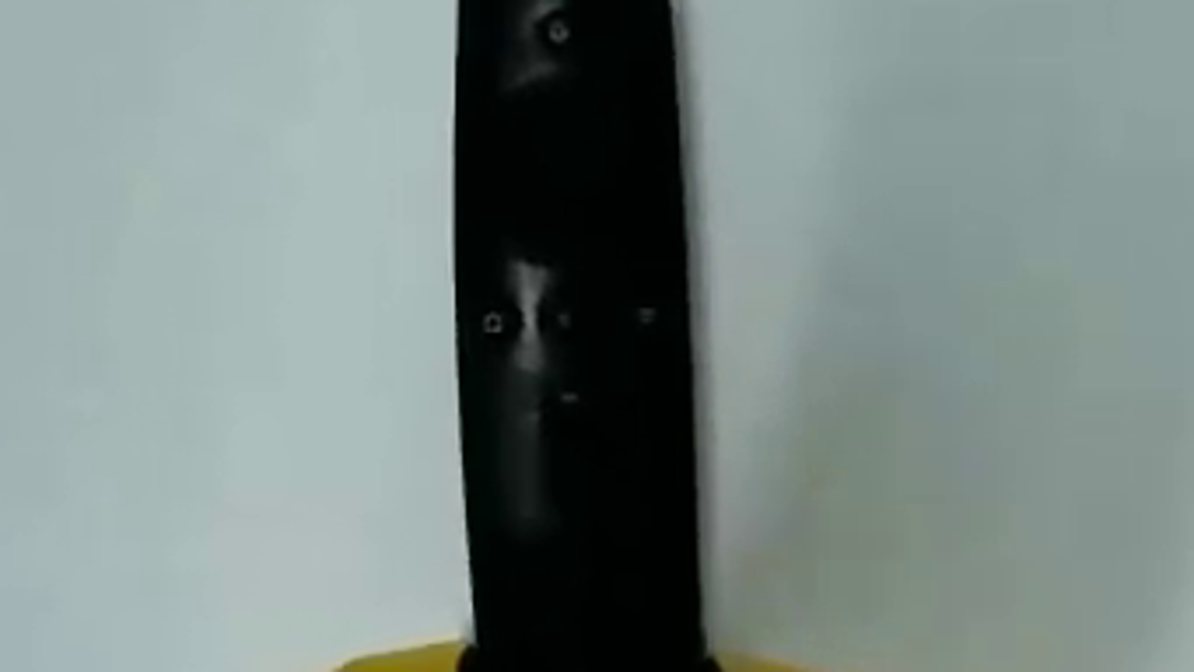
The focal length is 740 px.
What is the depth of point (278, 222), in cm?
13.0
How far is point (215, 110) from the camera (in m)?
0.13
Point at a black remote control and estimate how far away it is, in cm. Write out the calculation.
Location: (572, 365)
Endpoints: (460, 376), (695, 365)
Apparent size = √((695 − 460)² + (376 − 365)²) = 235 px
Physical size ≈ 3.6 cm
Distance from the camera = focal length × physical size ÷ apparent size = 740 × 3.6 ÷ 235 = 11.3 cm
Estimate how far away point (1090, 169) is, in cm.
12.3
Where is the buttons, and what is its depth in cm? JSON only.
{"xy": [561, 26], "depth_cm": 11.0}
